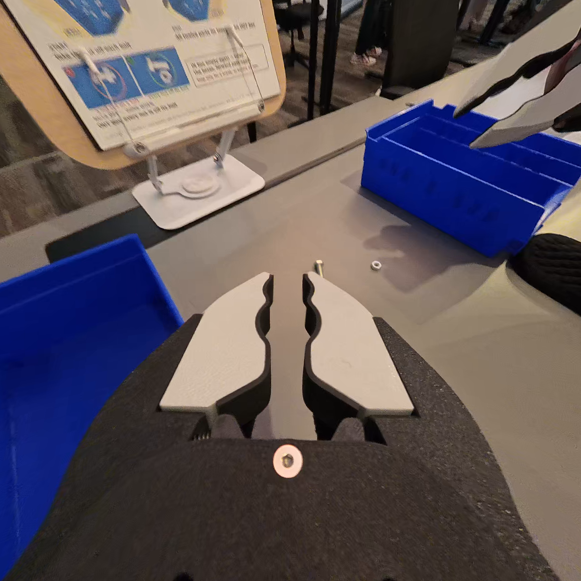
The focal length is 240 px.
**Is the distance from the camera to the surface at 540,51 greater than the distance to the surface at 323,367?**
yes

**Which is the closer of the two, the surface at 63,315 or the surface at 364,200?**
It's the surface at 63,315.

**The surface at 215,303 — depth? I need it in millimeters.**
101 mm, roughly.

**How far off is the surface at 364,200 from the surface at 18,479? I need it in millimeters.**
583 mm

